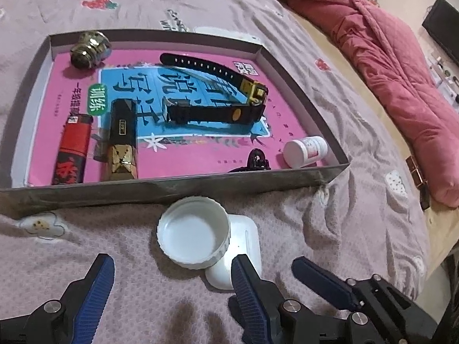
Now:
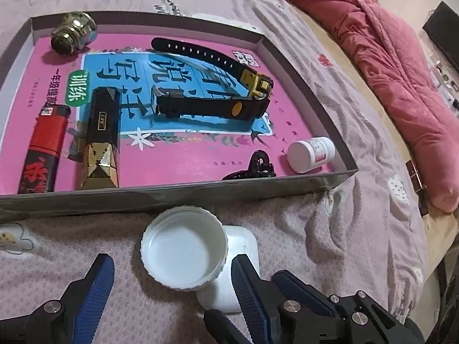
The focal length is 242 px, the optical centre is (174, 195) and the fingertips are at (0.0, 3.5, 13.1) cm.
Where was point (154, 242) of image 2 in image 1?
[168, 227]
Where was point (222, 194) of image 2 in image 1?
[225, 186]
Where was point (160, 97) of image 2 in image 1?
[170, 107]
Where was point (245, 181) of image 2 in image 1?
[244, 174]
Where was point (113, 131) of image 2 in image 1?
[132, 135]
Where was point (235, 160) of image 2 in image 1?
[236, 159]
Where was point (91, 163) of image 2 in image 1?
[115, 161]
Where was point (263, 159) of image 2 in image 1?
[259, 156]
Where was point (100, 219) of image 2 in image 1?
[122, 209]
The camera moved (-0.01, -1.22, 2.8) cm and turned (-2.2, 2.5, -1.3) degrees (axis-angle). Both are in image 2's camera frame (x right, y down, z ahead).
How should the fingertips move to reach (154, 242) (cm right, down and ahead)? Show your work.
Same point in image 1: (168, 227)
Lens distortion: small
Corrected for the turn = (168, 227) rotated by (2.2, -2.5, 1.3) degrees = (157, 217)
Disparity in y = 217 - 242 = -25 px
Pixels from centre = 217 - 195 = 22 px
Depth = (focal length * move down - pixels from centre * move ahead) / disparity = (242 * (-1.22) - 22 * 2.8) / (-25) = (-295.24 - 61.6) / (-25) = -356.84 / (-25) = 14.3 cm
Right of the camera = (x - centre x) * depth / focal length = (154 - 174) * 14.3 / 242 = -1.2 cm
Down from the camera = (y - centre y) * depth / focal length = (242 - 195) * 14.3 / 242 = 2.8 cm
Offset = (right, down, depth) - fingertips = (-1.2, 2.8, 14.3) - (0.0, 3.5, 13.1) = (-1.2, -0.7, 1.2) cm
Between the fingers? maybe
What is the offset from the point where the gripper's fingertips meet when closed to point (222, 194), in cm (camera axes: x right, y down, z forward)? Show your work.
Same point in image 1: (225, 186)
Lens distortion: small
Corrected for the turn = (225, 186) rotated by (2.2, -2.5, 1.3) degrees = (214, 178)
Disparity in y = 178 - 194 = -16 px
Pixels from centre = 178 - 195 = -17 px
Depth = (focal length * move down - pixels from centre * move ahead) / disparity = (242 * (-1.22) - (-17) * 2.8) / (-16) = (-295.24 - (-47.6)) / (-16) = -247.64 / (-16) = 15.5 cm
Right of the camera = (x - centre x) * depth / focal length = (222 - 174) * 15.5 / 242 = 3.1 cm
Down from the camera = (y - centre y) * depth / focal length = (194 - 195) * 15.5 / 242 = -0.1 cm
Offset = (right, down, depth) - fingertips = (3.1, -0.1, 15.5) - (0.0, 3.5, 13.1) = (3.1, -3.6, 2.4) cm
Between the fingers? no
